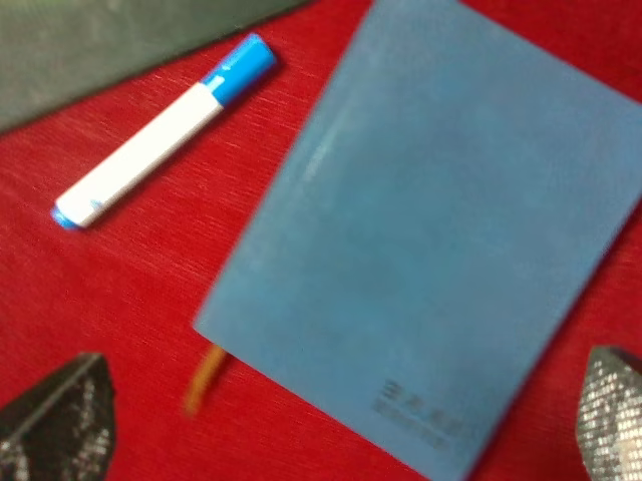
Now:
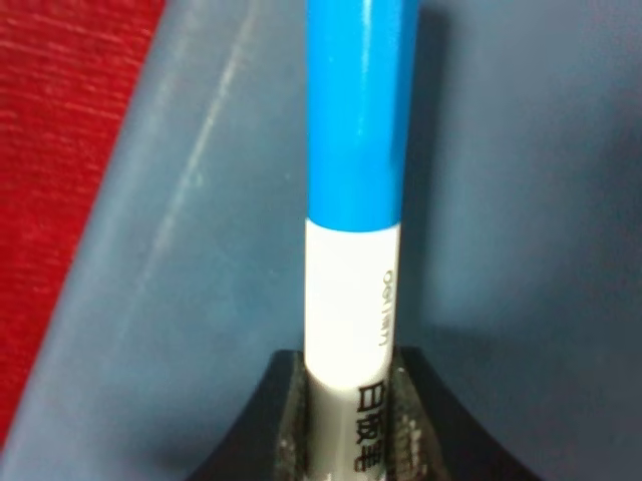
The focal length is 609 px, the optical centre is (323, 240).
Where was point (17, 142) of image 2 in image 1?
[254, 141]
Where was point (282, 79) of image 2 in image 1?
[360, 119]
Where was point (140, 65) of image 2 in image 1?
[306, 115]
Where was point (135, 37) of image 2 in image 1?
[306, 105]
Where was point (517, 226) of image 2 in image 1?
[454, 190]
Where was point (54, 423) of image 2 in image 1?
[245, 256]
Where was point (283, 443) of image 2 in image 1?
on the gripper
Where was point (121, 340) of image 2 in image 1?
[280, 220]
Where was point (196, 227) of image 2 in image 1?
[318, 175]
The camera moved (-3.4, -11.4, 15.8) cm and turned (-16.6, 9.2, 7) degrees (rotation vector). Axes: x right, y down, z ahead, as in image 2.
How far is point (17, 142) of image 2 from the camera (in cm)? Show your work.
Same point in image 1: (254, 141)
Lens distortion: small
Corrected for the turn = (254, 141) rotated by (16.6, -9.2, -7) degrees = (115, -45)
Disparity in y = -45 - 142 = -187 px
Pixels from centre = -45 - 240 = -285 px
Depth = (focal length * move down - pixels from centre * move ahead) / disparity = (609 * (-11.4) - (-285) * 15.8) / (-187) = (-6942.6 - (-4503)) / (-187) = -2439.6 / (-187) = 13.0 cm
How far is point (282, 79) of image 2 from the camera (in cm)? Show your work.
Same point in image 1: (360, 119)
Lens distortion: small
Corrected for the turn = (360, 119) rotated by (16.6, -9.2, -7) degrees = (232, -81)
Disparity in y = -81 - 79 = -160 px
Pixels from centre = -81 - 240 = -321 px
Depth = (focal length * move down - pixels from centre * move ahead) / disparity = (609 * (-11.4) - (-321) * 15.8) / (-160) = (-6942.6 - (-5071.8)) / (-160) = -1870.8 / (-160) = 11.7 cm
